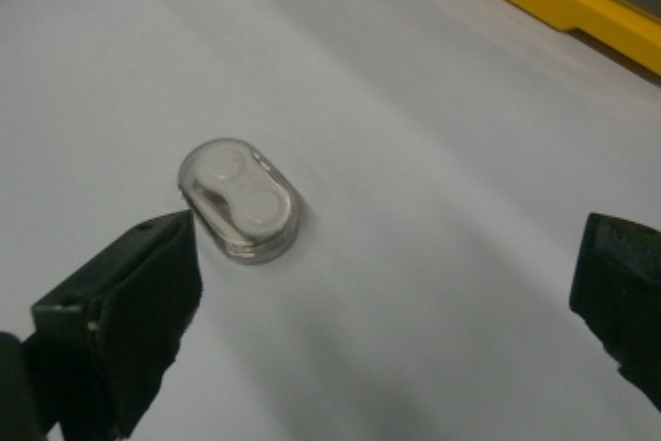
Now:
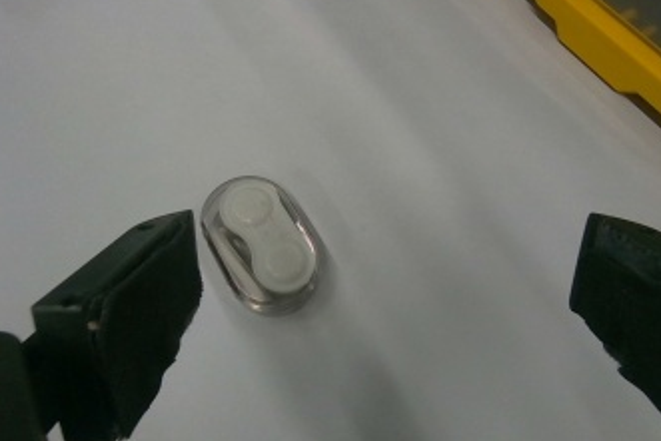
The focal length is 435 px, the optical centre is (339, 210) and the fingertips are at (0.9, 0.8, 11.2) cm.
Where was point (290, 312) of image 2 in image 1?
[273, 257]
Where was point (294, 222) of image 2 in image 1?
[267, 174]
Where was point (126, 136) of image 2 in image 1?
[103, 126]
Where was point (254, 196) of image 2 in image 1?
[227, 155]
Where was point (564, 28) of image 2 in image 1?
out of view
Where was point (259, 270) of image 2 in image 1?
[238, 218]
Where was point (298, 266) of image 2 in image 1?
[275, 211]
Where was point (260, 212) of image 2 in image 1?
[233, 168]
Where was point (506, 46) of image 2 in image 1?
[450, 6]
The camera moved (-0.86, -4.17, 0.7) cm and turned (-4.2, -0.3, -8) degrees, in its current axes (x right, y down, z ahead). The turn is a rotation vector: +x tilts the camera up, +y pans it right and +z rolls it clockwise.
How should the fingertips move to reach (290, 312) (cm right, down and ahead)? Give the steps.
Match in image 1: (273, 257)
Lens distortion: small
Without the rotation = (273, 257) rotated by (4.2, 0.3, 8) degrees = (272, 216)
Shift in y = 216 − 312 = -96 px
Pixels from centre = 216 − 210 = 6 px
Depth = (focal length × move down − pixels from centre × move ahead) ÷ shift = (435 × (-4.17) − 6 × 0.7) ÷ (-96) = (-1813.95 − 4.2) ÷ (-96) = -1818.15 ÷ (-96) = 18.9 cm
Right of the camera = (x − centre x) × depth ÷ focal length = (290 − 339) × 18.9 ÷ 435 = -2.1 cm
Down from the camera = (y − centre y) × depth ÷ focal length = (312 − 210) × 18.9 ÷ 435 = 4.4 cm
Offset = (right, down, depth) − fingertips = (-2.1, 4.4, 18.9) − (0.9, 0.8, 11.2) = (-3.0, 3.6, 7.7) cm
If I closed now, would that point be between the fingertips? no
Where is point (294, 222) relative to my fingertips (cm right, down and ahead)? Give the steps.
Match in image 1: (267, 174)
Lens distortion: small
Without the rotation = (267, 174) rotated by (4.2, 0.3, 8) degrees = (277, 132)
Shift in y = 132 − 222 = -90 px
Pixels from centre = 132 − 210 = -78 px
Depth = (focal length × move down − pixels from centre × move ahead) ÷ shift = (435 × (-4.17) − (-78) × 0.7) ÷ (-90) = (-1813.95 − (-54.6)) ÷ (-90) = -1759.35 ÷ (-90) = 19.5 cm
Right of the camera = (x − centre x) × depth ÷ focal length = (294 − 339) × 19.5 ÷ 435 = -2.0 cm
Down from the camera = (y − centre y) × depth ÷ focal length = (222 − 210) × 19.5 ÷ 435 = 0.5 cm
Offset = (right, down, depth) − fingertips = (-2.0, 0.5, 19.5) − (0.9, 0.8, 11.2) = (-2.9, -0.3, 8.3) cm
If I closed now, would that point be between the fingertips? no
